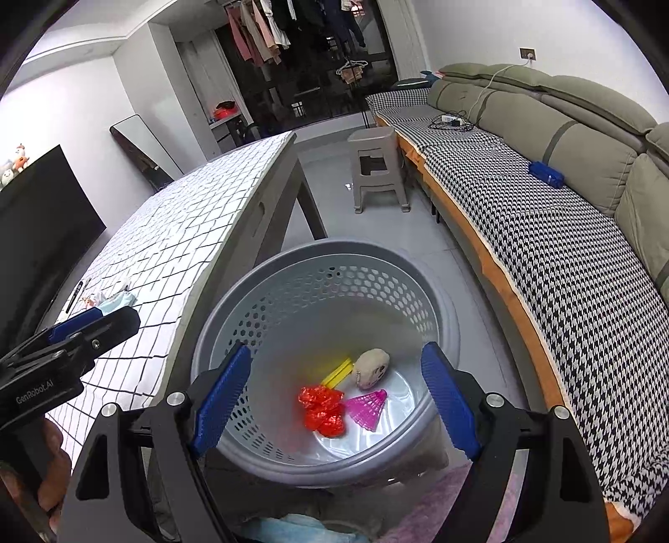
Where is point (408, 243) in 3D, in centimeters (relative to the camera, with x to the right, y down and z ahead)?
(39.7, -22.9, 136.0)

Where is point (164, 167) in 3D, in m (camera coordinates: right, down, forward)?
(-1.697, -1.164, 1.937)

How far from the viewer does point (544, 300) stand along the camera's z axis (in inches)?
17.25

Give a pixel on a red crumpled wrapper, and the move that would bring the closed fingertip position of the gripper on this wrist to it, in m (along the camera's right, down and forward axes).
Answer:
[322, 407], offset (-0.022, 0.160, 0.249)

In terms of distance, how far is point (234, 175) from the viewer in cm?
60.2

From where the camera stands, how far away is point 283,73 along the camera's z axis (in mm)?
2572

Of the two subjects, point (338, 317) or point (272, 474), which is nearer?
point (272, 474)

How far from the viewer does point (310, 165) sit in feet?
8.99

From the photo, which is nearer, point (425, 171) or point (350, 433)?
point (350, 433)

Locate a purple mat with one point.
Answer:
(439, 510)

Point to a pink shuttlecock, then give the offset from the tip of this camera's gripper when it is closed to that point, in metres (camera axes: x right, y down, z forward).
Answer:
[368, 407], offset (0.054, 0.170, 0.266)

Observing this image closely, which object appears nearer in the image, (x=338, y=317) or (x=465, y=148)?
(x=338, y=317)

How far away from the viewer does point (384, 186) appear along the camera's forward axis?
1.54 m

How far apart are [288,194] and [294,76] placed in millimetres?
3227

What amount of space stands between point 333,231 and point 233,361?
5.188ft

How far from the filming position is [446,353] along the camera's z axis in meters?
0.17

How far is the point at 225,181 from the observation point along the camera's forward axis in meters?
0.59

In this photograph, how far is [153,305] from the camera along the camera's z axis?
0.29m

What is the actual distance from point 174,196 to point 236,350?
0.89 metres

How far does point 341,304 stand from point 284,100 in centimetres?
374.7
